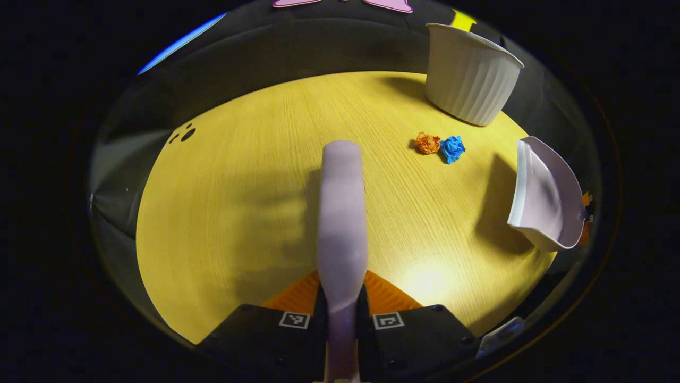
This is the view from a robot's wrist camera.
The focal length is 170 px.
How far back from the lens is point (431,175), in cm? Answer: Estimated at 20 centimetres.
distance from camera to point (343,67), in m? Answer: About 0.35 metres from the camera.
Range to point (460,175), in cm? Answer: That's 20 centimetres.
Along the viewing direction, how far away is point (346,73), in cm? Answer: Point (346,73) sits about 37 centimetres away.
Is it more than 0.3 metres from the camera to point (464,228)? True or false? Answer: false
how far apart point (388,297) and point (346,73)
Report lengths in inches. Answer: Close to 22 inches.
